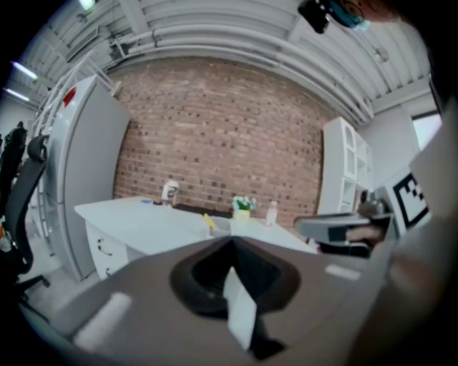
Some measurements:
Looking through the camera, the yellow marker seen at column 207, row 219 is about 38.8 cm away.
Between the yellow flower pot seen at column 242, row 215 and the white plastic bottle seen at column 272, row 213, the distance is 20.3 cm.
